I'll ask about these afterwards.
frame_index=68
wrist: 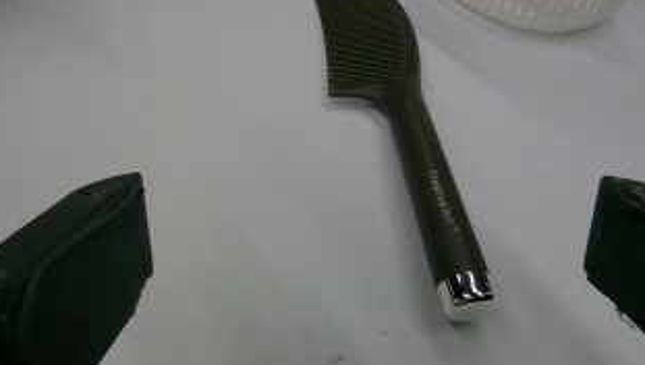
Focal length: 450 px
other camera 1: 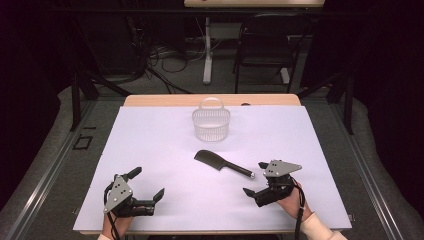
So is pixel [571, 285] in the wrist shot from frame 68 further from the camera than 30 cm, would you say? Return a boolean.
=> False
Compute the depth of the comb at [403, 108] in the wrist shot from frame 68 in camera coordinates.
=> 20.1 cm.
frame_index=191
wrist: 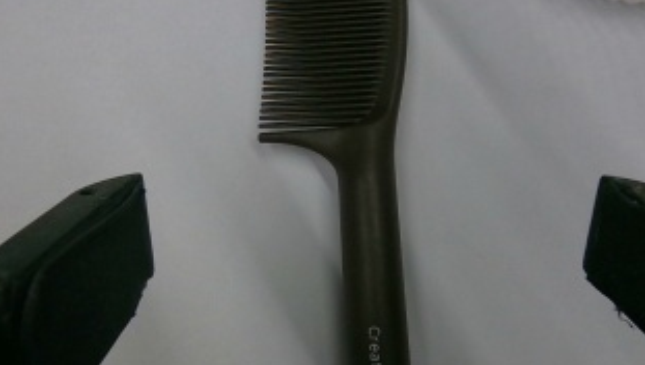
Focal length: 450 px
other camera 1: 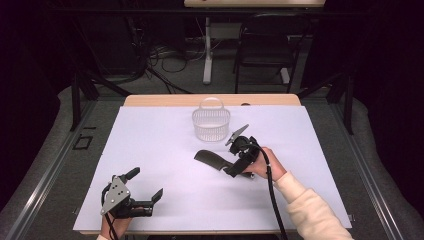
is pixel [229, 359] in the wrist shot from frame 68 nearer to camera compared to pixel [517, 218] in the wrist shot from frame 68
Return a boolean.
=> True
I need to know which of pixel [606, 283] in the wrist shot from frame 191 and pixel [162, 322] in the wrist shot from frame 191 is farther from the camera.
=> Pixel [162, 322] in the wrist shot from frame 191.
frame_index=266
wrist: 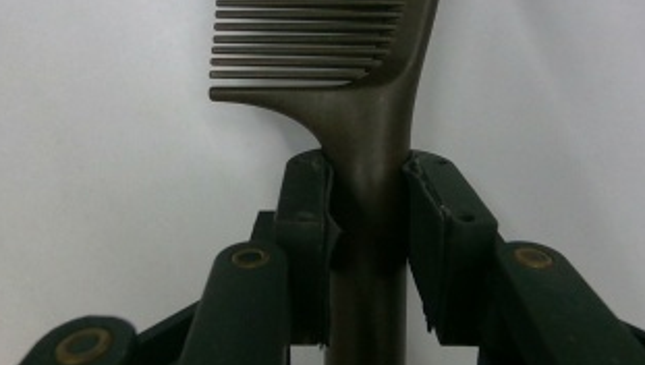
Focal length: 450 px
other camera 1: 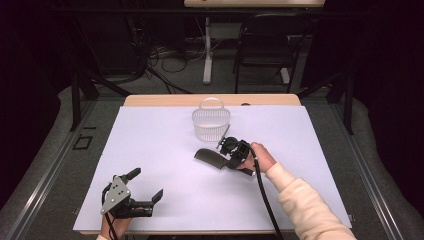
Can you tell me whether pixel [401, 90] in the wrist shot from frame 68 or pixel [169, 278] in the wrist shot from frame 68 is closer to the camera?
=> Pixel [169, 278] in the wrist shot from frame 68.
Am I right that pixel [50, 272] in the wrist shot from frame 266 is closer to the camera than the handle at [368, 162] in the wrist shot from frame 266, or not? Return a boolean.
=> False
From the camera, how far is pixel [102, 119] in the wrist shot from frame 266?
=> 11.4 cm.
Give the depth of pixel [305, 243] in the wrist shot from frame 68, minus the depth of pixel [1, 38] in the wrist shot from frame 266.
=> 6.4 cm.
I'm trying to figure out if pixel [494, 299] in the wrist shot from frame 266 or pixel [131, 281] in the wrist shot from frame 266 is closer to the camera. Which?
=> Pixel [494, 299] in the wrist shot from frame 266.
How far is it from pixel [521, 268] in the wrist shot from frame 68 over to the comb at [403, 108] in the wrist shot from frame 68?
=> 8.2 cm.
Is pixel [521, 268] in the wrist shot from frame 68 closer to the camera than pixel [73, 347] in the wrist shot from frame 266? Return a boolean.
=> False
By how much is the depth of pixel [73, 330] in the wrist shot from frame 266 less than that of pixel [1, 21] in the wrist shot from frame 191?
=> 10.4 cm.
